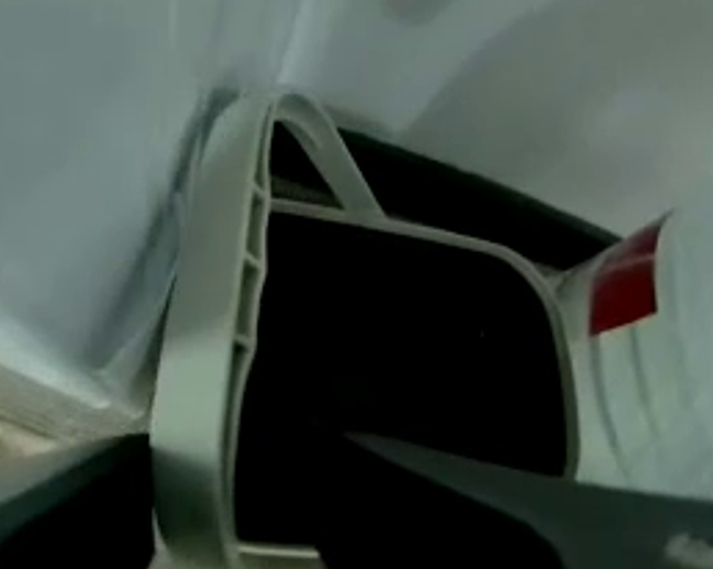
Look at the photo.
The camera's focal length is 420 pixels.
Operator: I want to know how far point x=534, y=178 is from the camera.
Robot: 17.2in
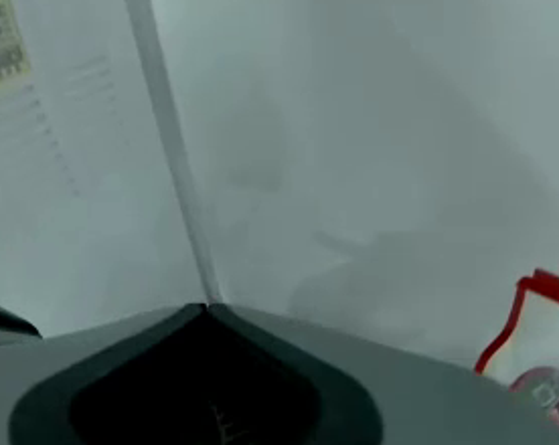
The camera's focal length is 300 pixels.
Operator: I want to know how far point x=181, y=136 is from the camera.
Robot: 14.6in
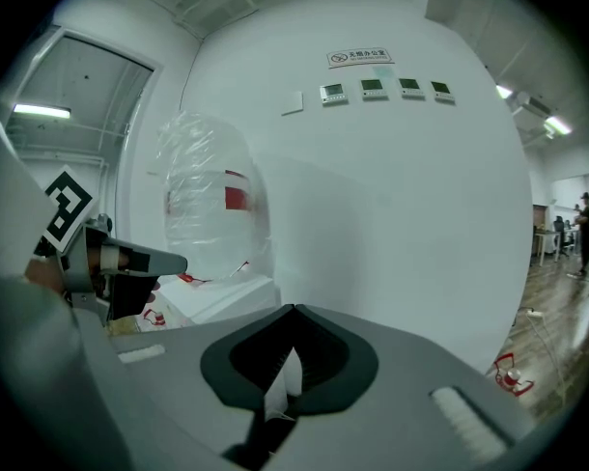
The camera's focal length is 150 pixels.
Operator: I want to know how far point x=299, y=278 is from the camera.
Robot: 18.2in
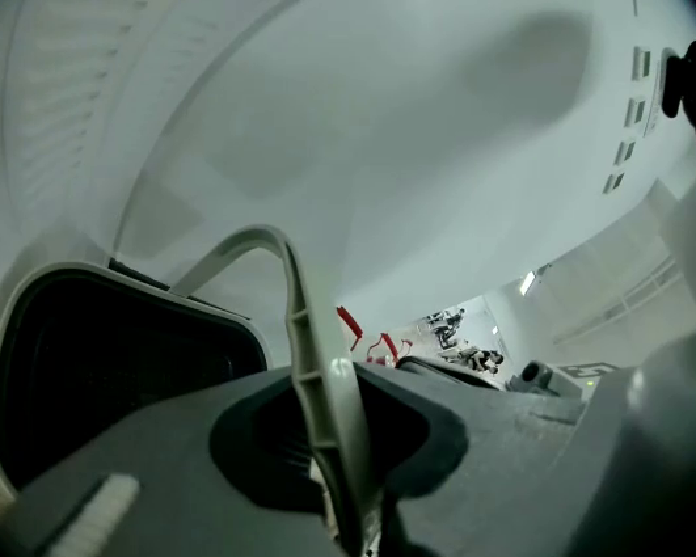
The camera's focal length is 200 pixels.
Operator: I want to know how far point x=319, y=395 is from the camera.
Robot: 3.6in
